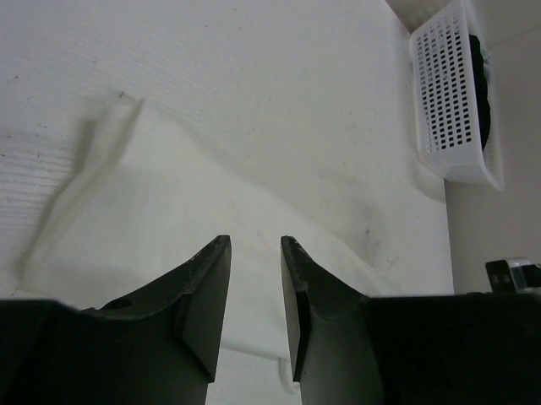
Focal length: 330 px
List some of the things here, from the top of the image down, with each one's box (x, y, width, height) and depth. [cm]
white plastic basket: [410, 0, 94, 191]; 56.6 cm
black cloth: [469, 35, 22, 114]; 67.7 cm
white cloth: [23, 101, 376, 257]; 21.5 cm

